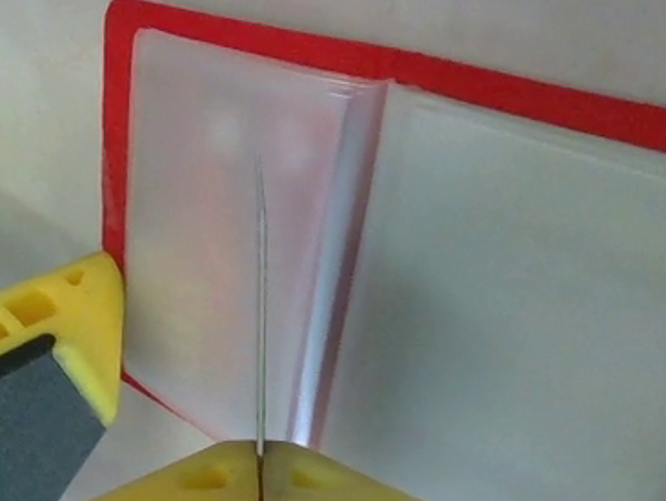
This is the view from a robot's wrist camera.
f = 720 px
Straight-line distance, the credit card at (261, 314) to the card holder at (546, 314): 6.5 cm.
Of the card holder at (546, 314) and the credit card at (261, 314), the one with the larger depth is the credit card.
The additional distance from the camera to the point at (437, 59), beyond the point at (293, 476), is 5.2 cm.
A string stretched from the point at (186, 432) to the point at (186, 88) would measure 10.0 cm.
